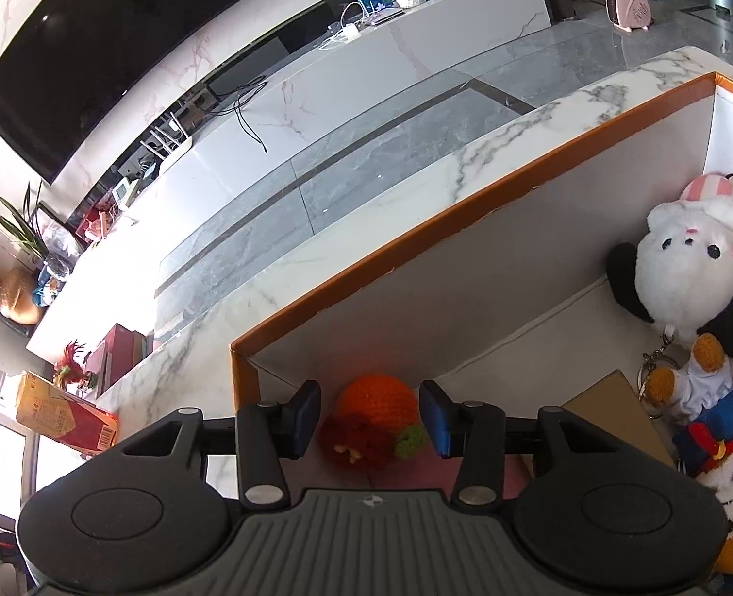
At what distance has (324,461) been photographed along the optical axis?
0.485ft

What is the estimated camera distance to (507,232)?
0.133m

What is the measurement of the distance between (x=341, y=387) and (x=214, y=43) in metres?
1.543

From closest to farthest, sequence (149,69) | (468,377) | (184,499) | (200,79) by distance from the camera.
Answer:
1. (184,499)
2. (468,377)
3. (149,69)
4. (200,79)

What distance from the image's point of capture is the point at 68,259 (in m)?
1.395

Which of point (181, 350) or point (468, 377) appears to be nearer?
point (468, 377)

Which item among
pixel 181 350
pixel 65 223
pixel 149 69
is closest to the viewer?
pixel 181 350

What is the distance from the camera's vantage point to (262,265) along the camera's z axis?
3.442 feet

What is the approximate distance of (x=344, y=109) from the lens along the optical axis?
1.277 metres

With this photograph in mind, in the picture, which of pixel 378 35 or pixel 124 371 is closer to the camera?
pixel 124 371

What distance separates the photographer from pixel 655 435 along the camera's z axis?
0.328 ft

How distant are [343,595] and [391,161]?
1.096 meters

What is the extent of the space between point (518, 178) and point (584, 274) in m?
0.093

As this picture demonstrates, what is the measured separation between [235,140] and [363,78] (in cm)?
54.0

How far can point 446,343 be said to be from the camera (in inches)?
6.94

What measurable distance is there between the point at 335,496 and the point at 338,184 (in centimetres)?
110.7

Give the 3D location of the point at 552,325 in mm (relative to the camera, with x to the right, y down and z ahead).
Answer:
(107, 15, 188)

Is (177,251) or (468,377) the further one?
(177,251)

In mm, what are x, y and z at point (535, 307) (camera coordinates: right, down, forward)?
(91, 5, 181)

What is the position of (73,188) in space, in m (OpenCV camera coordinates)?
(-1.431, -0.539, 1.274)

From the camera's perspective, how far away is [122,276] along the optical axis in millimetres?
1433

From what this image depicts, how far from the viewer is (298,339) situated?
0.465 feet

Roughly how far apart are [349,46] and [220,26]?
54.8cm
